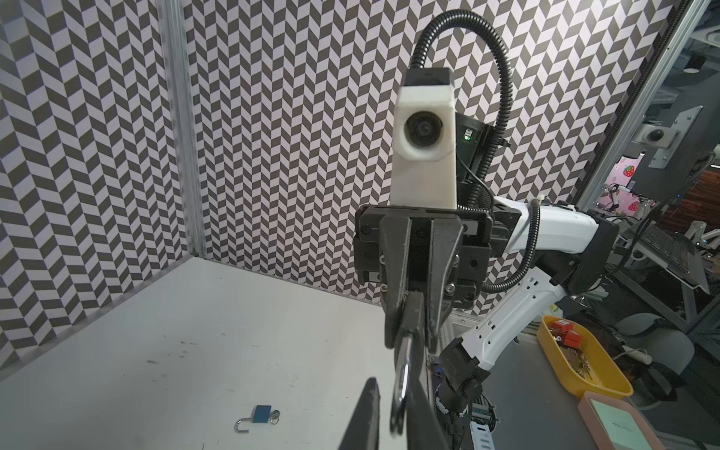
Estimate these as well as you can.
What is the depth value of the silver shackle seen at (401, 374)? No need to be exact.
The camera is 3 in from the silver shackle seen at (401, 374).
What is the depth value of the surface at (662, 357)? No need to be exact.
The camera is 35 in from the surface at (662, 357).
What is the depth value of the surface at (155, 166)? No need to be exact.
The camera is 23 in from the surface at (155, 166).
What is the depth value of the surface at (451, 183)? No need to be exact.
The camera is 7 in from the surface at (451, 183).
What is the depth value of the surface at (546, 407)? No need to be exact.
The camera is 24 in from the surface at (546, 407).
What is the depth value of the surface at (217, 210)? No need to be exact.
The camera is 29 in from the surface at (217, 210).
